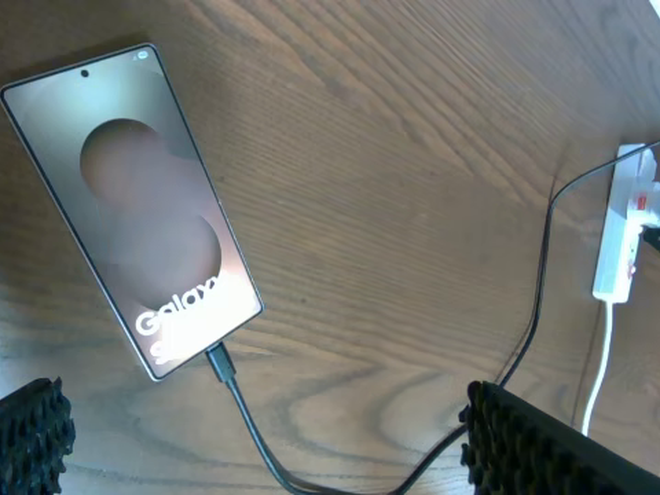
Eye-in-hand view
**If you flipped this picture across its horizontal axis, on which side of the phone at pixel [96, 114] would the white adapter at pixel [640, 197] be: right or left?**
right

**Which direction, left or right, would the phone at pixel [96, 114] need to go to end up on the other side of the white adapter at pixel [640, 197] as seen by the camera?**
right

